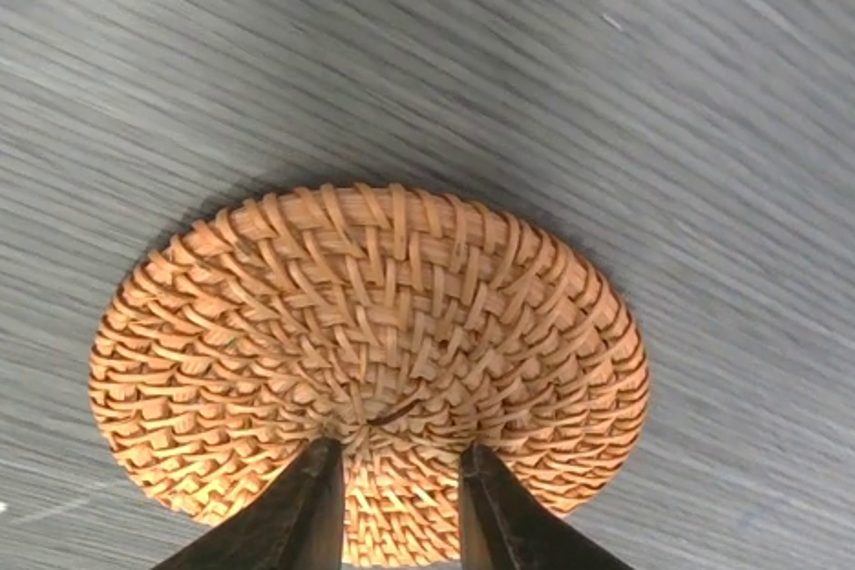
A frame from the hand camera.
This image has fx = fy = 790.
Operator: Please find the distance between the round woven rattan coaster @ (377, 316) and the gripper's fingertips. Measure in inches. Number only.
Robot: 1.3
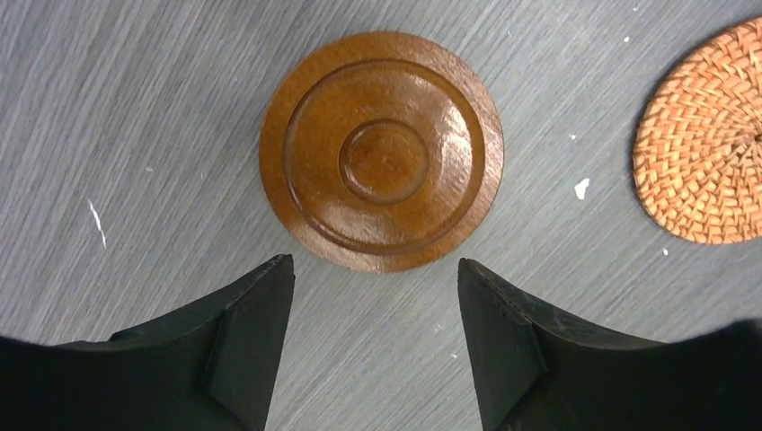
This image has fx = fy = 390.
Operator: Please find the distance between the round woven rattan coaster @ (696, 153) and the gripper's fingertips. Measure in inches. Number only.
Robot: 6.4
